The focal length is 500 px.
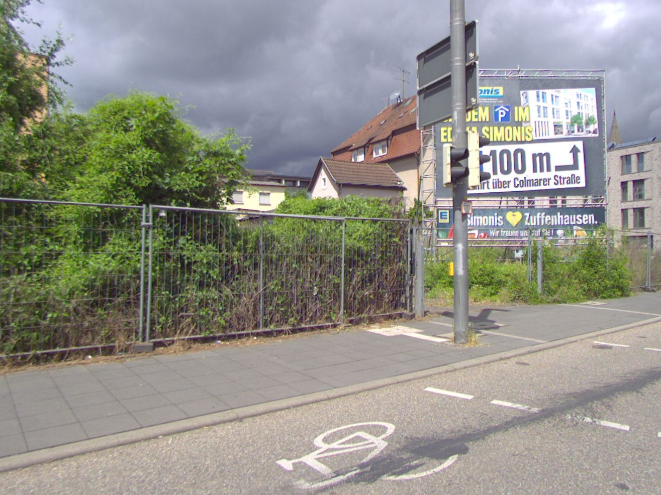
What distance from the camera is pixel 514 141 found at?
56.2ft

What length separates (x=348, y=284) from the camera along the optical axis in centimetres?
918

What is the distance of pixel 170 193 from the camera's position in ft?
25.2

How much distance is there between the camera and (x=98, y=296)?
6914mm

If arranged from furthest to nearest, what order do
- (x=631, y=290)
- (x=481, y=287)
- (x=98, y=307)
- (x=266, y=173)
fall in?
(x=266, y=173) → (x=631, y=290) → (x=481, y=287) → (x=98, y=307)

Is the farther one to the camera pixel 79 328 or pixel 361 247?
pixel 361 247

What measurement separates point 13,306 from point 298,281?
4.08m

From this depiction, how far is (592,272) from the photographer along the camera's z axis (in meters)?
14.5

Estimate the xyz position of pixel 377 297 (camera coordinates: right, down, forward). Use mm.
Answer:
(928, 957, 9818)

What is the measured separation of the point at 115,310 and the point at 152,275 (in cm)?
64

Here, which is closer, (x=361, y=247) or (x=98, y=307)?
(x=98, y=307)

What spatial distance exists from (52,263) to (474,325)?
733 cm

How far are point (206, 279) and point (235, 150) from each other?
2.02m

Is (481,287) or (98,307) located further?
(481,287)

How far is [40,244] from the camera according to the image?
835 cm

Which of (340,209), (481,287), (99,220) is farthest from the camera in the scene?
(481,287)

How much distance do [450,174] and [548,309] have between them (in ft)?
19.3

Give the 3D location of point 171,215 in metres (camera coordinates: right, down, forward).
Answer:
(-2.53, -0.49, 7.95)

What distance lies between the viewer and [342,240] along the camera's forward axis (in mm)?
9225

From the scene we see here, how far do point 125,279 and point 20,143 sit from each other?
2771mm

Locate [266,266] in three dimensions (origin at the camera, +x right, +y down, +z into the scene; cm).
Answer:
(-105, 31, 821)

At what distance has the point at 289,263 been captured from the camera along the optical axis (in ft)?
27.7

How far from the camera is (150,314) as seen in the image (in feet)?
22.9
